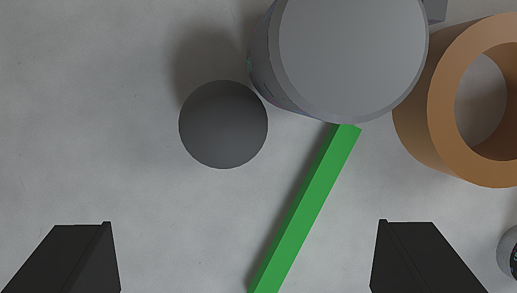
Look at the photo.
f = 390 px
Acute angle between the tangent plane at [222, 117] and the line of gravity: 78°
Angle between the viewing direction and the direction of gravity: 11°
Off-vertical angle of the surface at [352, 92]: 90°
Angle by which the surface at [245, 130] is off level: 23°
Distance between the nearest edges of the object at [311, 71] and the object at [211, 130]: 4mm
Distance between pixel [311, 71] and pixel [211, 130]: 76mm
